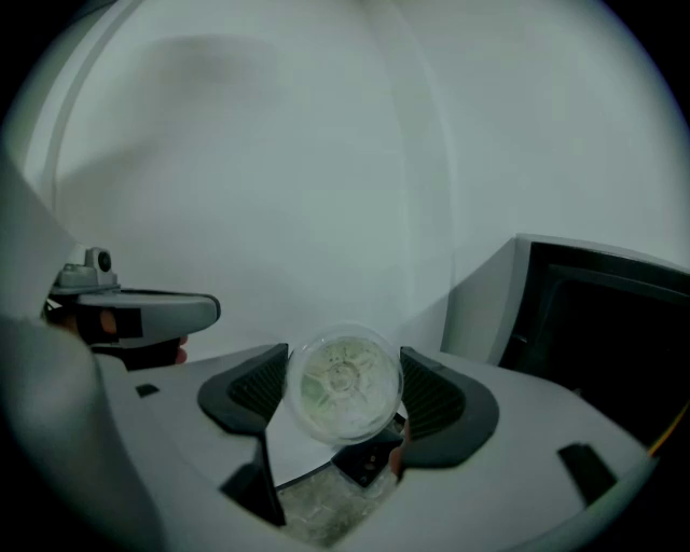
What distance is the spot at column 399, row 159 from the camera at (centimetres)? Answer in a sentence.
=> The spot at column 399, row 159 sits about 46.6 centimeters away.
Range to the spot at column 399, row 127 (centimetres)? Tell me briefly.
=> About 44.0 centimeters from the camera.
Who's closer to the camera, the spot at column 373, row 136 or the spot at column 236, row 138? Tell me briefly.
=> The spot at column 236, row 138, I think.
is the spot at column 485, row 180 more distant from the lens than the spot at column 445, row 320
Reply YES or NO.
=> NO
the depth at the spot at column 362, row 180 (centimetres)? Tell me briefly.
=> Close to 39.8 centimeters.
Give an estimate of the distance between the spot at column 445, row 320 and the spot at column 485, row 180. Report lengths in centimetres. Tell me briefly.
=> Estimated: 45.4 centimeters.
